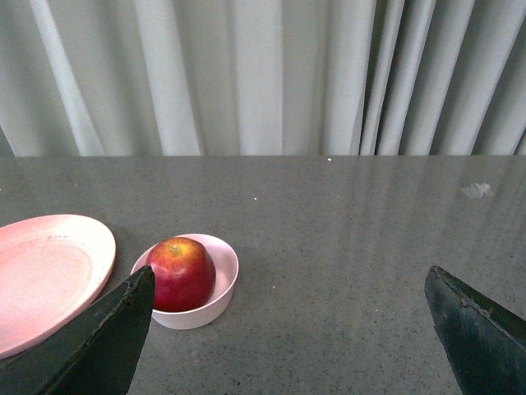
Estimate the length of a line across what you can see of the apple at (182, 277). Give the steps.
True size ≈ 8.1 cm
Endpoints: (175, 236), (188, 310)
Size in pixels = √((188 - 175)² + (310 - 236)²) = 75 px
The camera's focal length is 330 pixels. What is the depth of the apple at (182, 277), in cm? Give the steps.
Depth = focal length · true size / size in pixels = 330 · 8.1 / 75 = 35.6 cm
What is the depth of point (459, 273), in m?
0.420
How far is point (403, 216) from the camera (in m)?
0.526
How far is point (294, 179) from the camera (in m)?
0.631
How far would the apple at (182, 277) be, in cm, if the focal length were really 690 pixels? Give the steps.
Depth = focal length · true size / size in pixels = 690 · 8.1 / 75 = 74.5 cm
